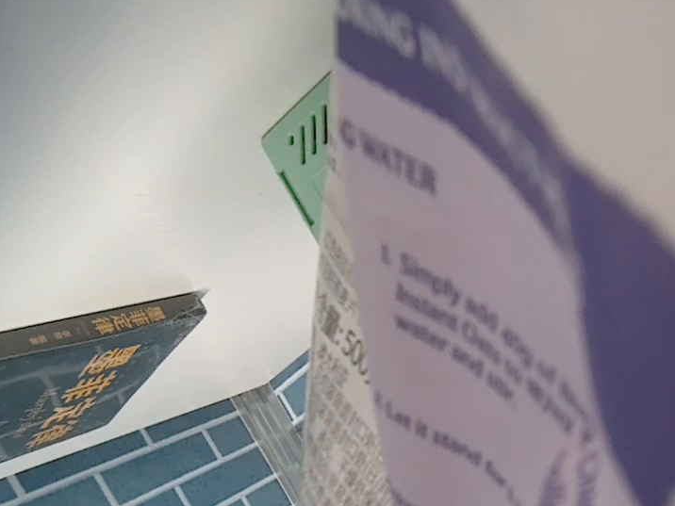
Between the surface at (155,354) and the surface at (183,503), the one that lies farther from the camera is the surface at (183,503).
For the surface at (162,138) versus the surface at (23,319), the deeper object is the surface at (23,319).
Measured point to point, the surface at (183,503) and the surface at (162,138) are 49.4 centimeters apart.
